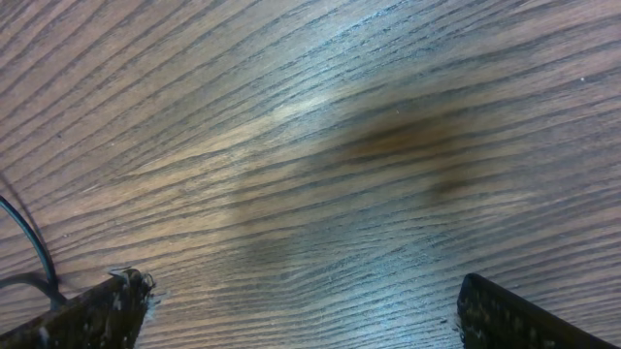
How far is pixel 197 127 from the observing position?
0.145 meters

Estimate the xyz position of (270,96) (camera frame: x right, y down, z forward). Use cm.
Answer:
(-1.6, -3.3, 13.5)

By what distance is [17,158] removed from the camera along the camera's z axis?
172mm

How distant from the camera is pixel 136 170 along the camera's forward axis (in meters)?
0.157

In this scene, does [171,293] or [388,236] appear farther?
[171,293]

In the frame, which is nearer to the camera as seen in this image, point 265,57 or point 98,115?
point 265,57

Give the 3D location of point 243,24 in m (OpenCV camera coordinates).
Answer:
(-0.027, -0.062, 0.130)

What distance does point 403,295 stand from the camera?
0.142 meters

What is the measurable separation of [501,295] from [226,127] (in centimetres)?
11.8

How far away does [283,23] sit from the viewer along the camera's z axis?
0.127 m

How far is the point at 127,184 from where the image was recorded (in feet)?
0.527

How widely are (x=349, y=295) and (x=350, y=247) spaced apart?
2.4 centimetres

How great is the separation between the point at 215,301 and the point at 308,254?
6.0 centimetres

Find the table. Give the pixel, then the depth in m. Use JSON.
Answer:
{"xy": [340, 145], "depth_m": 0.133}

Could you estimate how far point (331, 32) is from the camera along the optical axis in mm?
124

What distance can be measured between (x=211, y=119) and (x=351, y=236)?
82 mm

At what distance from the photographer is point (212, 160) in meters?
0.147
